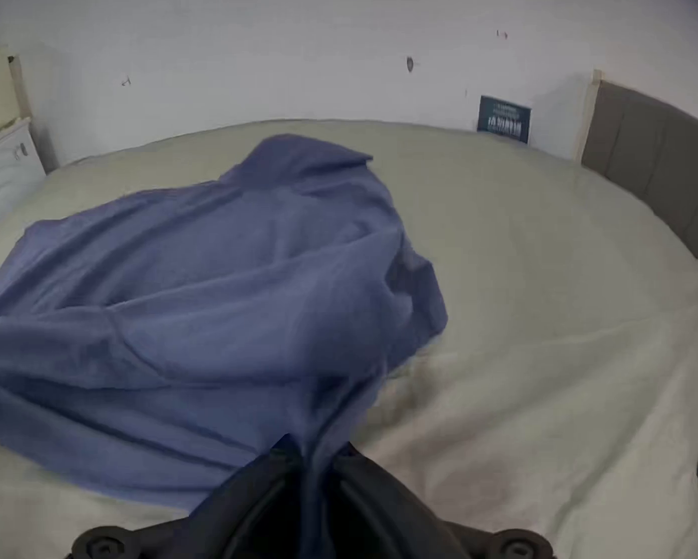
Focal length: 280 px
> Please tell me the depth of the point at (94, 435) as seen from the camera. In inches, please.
4.9in.
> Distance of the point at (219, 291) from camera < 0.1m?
No.
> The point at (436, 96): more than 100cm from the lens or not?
No.
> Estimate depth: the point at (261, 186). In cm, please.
29.9cm.
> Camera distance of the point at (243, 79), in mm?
714mm.
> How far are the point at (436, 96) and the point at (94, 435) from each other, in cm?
99.5cm.
